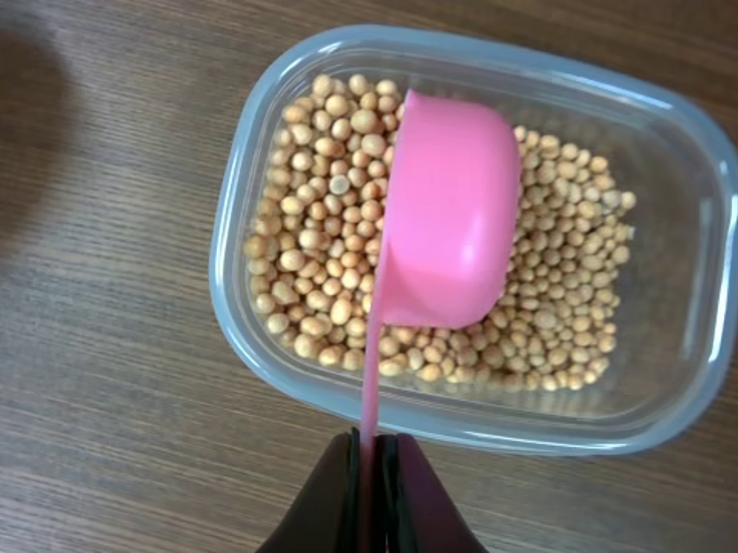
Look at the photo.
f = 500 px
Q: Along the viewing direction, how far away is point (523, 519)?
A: Approximately 21.6 cm
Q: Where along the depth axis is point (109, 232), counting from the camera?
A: Approximately 21.3 cm
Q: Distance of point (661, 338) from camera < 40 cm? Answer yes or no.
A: Yes
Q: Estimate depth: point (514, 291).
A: Approximately 18.6 cm
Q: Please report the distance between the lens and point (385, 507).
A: Approximately 7.8 cm
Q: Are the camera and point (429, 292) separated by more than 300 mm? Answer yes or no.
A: No
